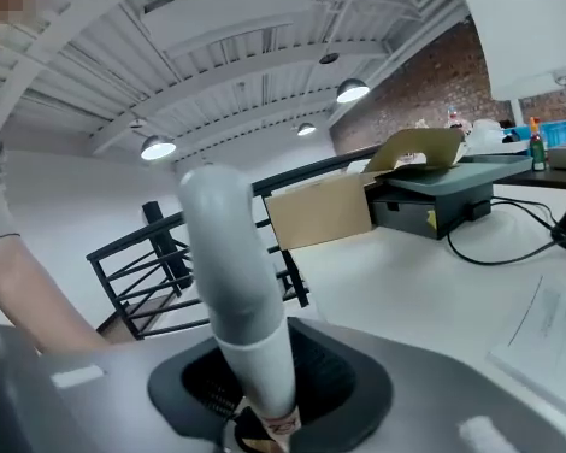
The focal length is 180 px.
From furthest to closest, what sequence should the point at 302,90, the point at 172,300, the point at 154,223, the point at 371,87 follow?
the point at 302,90
the point at 371,87
the point at 172,300
the point at 154,223

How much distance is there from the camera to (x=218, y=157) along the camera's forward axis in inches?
218.67

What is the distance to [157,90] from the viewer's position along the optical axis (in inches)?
81.37

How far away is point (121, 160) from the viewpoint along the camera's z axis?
9.654 feet

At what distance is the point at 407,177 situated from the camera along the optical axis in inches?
12.25

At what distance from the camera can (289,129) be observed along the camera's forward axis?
564.4 centimetres

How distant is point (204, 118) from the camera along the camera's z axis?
144.31 inches

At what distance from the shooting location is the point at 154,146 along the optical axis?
199.3 centimetres

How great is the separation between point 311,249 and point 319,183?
0.15m

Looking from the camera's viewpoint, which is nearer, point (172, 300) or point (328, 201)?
point (328, 201)

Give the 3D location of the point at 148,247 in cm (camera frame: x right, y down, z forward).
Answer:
(-281.2, 44.4, 327.3)

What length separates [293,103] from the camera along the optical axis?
4116 mm

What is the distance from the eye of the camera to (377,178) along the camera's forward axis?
1.366 feet

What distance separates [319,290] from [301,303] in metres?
1.03

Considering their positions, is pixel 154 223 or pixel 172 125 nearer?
pixel 154 223

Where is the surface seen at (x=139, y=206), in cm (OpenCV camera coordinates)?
(-316.6, -44.3, 335.8)

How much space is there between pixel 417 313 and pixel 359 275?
10.7cm

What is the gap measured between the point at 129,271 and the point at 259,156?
5358mm

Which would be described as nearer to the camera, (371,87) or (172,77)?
(172,77)

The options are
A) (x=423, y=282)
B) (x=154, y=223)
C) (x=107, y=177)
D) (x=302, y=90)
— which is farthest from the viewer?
(x=302, y=90)

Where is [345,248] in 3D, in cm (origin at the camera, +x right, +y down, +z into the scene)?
(12.3, 4.4, 35.2)

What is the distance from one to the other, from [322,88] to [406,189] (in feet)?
16.80

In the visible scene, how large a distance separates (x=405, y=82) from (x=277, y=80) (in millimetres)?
2451
